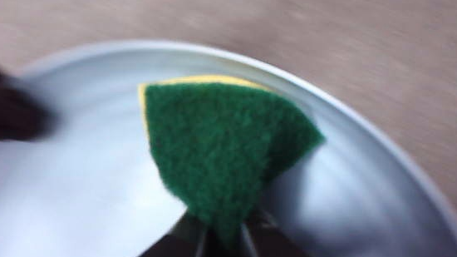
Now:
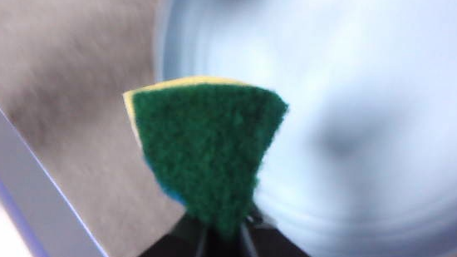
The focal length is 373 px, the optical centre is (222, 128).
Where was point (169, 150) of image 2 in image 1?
moved
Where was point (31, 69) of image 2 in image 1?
out of view
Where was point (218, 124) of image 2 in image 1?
moved
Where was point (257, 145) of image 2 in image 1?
moved
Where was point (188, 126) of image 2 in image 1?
moved
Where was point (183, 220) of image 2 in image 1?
on the gripper
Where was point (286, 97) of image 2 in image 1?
hidden
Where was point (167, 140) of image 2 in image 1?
moved
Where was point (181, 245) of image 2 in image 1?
on the gripper
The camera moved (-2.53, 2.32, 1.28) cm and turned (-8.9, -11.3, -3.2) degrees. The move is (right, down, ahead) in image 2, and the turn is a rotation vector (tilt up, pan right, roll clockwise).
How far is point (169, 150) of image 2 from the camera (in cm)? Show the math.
Match in image 1: it moved, so can't triangulate
Depth ~ 10.4 cm
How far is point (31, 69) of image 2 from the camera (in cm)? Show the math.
Match in image 1: out of view, so can't triangulate
Depth ~ 40.1 cm
